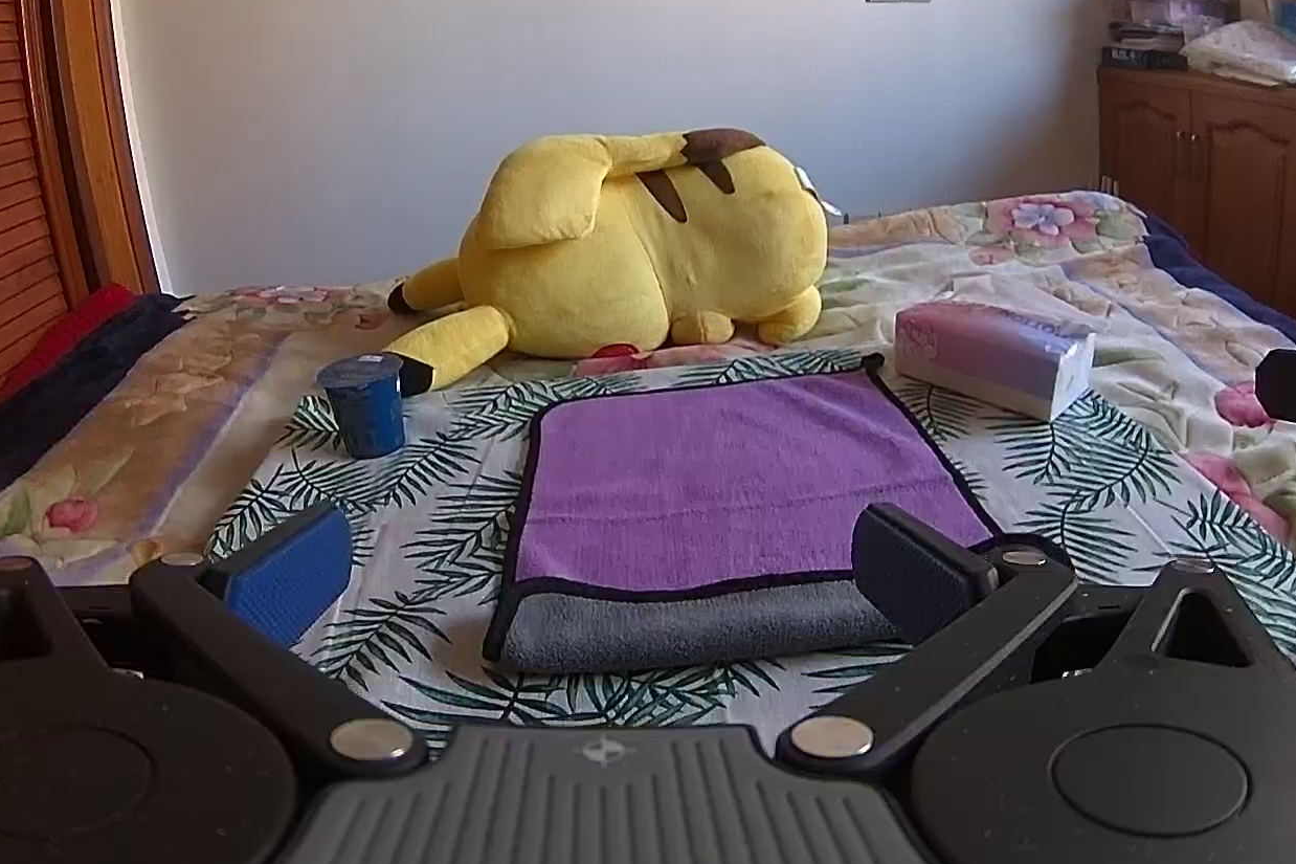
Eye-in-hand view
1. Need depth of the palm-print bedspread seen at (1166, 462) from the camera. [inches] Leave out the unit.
17.3
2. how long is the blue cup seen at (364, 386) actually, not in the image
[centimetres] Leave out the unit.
7.9
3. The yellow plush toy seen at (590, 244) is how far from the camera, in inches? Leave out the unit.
29.6
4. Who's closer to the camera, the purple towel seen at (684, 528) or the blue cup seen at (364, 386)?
purple towel
